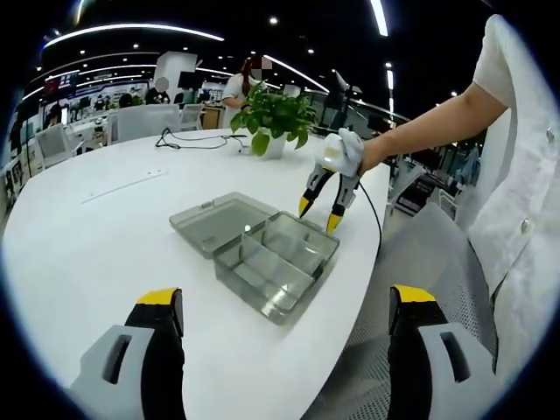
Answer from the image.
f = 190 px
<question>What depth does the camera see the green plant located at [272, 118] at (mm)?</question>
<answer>633 millimetres.</answer>
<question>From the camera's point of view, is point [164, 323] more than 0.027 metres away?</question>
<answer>Yes.</answer>
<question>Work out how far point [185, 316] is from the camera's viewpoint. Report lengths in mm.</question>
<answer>165 millimetres.</answer>
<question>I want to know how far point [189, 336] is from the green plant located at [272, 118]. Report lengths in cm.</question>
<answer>68.5 centimetres.</answer>
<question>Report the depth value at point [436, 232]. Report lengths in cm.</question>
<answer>24.2 centimetres.</answer>
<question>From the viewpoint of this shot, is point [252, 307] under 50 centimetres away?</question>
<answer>Yes.</answer>
